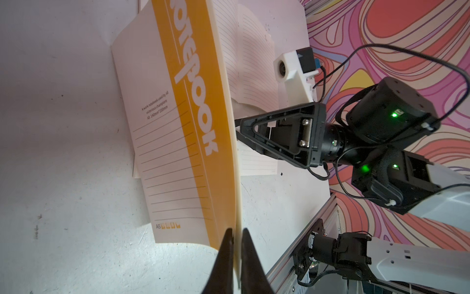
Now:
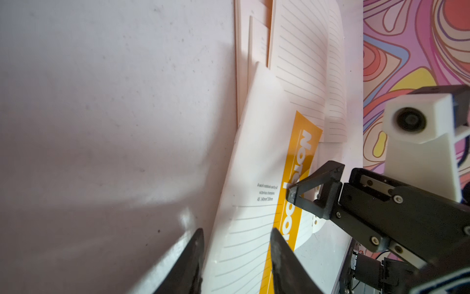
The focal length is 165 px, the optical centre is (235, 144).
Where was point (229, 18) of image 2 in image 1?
out of view
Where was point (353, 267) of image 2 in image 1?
[310, 246]
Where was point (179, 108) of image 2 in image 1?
[84, 32]
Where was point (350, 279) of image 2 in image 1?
[307, 257]
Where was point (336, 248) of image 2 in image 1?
[282, 216]
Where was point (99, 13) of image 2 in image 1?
out of view
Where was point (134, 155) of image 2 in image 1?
[48, 44]
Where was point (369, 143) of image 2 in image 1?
hidden
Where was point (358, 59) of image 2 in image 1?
hidden
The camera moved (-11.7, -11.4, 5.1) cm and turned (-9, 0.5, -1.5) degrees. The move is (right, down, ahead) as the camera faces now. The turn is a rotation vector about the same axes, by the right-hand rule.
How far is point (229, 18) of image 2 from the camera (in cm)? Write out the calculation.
Same point in image 1: out of view, so can't triangulate
Depth ≈ 11.5 cm
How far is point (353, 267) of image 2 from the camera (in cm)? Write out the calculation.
Same point in image 1: (310, 246)
Lens distortion: small, but non-square pixels can throw off triangulation
Depth ≈ 43.3 cm
